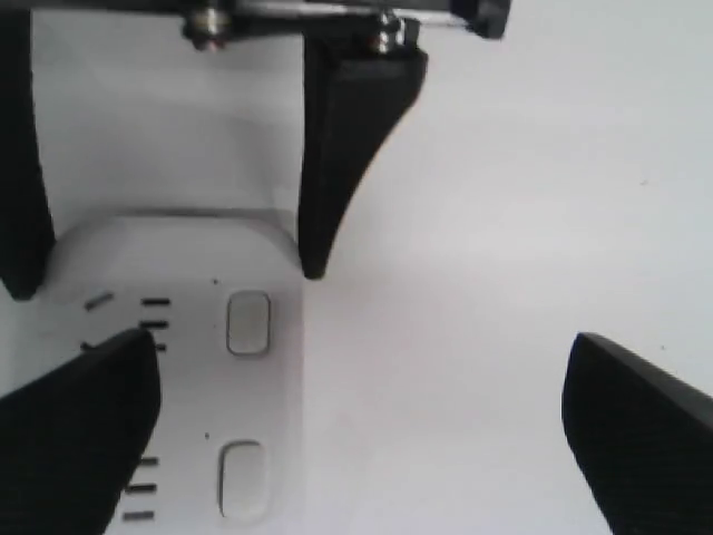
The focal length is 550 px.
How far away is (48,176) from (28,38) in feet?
0.189

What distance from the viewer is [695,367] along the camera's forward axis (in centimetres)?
21.0

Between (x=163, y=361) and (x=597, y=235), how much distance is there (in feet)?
0.545

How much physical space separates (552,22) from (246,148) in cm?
14.6

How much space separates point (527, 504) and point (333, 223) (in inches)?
4.60

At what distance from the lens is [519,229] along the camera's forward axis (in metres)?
0.212

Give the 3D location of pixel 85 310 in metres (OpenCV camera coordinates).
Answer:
(-0.073, 0.018, 0.150)

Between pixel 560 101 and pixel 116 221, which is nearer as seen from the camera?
pixel 116 221

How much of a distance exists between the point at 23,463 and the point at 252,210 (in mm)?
126

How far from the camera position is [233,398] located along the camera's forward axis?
0.493 ft

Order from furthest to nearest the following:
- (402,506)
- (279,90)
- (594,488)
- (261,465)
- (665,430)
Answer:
(279,90) > (402,506) > (261,465) > (594,488) > (665,430)

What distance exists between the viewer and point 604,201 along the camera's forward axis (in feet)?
0.731

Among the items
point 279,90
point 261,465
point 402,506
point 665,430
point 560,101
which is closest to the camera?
point 665,430

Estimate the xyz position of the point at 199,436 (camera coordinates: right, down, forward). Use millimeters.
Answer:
(-41, 51, 146)

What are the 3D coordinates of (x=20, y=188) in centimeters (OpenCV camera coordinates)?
(-8.4, -1.4, 13.9)

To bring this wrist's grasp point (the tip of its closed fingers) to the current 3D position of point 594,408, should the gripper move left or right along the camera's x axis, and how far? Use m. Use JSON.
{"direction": "right", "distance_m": 0.045}

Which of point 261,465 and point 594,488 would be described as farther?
point 261,465

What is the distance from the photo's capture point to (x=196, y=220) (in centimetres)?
16.5

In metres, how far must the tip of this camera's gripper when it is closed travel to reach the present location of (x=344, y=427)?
0.066

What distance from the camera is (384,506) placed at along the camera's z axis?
177mm

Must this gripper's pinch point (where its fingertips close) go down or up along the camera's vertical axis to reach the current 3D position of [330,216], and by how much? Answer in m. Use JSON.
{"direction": "up", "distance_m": 0.041}

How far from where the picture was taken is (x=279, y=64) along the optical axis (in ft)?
0.696

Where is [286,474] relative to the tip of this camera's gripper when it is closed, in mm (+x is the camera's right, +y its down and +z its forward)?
(-20, 28, 29)

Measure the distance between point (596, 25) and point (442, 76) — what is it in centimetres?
8.1

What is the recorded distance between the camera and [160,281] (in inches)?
6.10

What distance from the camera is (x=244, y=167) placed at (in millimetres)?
198
